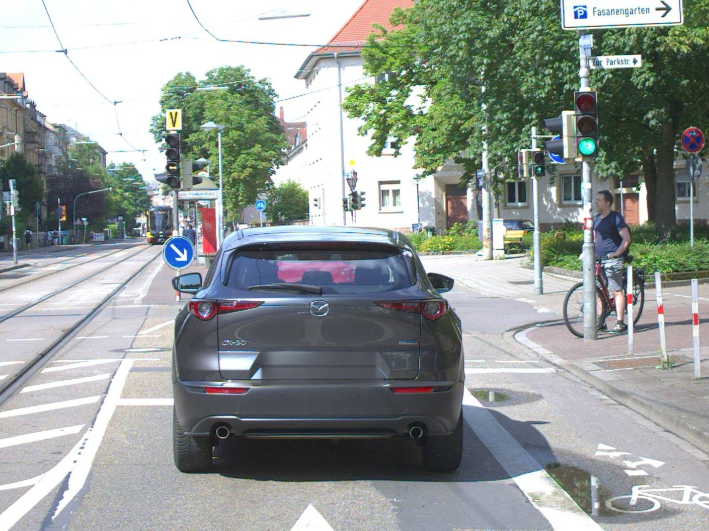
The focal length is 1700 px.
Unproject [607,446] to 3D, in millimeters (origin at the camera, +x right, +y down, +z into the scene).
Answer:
(1775, 1261, 11967)

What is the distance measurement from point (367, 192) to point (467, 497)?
66.4 m

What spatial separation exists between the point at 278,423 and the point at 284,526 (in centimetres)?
104

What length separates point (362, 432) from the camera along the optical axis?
963 centimetres

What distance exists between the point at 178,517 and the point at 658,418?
5.72 m

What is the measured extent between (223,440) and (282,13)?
4649 cm

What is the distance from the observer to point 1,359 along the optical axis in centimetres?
1936

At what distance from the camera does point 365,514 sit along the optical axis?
901 cm

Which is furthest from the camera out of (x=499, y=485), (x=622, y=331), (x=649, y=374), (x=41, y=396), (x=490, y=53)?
(x=490, y=53)

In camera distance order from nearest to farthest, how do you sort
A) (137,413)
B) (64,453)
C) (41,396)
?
1. (64,453)
2. (137,413)
3. (41,396)

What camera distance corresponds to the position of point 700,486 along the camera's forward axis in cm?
1018

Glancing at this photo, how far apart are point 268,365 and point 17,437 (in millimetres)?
3131

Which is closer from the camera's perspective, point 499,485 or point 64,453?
point 499,485

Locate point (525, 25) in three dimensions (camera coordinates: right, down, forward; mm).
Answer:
(4168, -5807, 41467)

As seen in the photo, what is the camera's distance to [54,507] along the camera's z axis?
30.1 ft

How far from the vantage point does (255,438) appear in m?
9.64

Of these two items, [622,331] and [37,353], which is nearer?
[37,353]

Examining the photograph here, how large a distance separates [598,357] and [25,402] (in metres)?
7.07

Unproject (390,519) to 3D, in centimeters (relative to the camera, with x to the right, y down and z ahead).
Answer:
(19, 134, 903)

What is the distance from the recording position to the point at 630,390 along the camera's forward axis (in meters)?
15.1

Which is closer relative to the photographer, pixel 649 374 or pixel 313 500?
pixel 313 500

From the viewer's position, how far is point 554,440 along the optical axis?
40.5 feet

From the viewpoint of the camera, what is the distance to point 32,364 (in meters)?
18.3
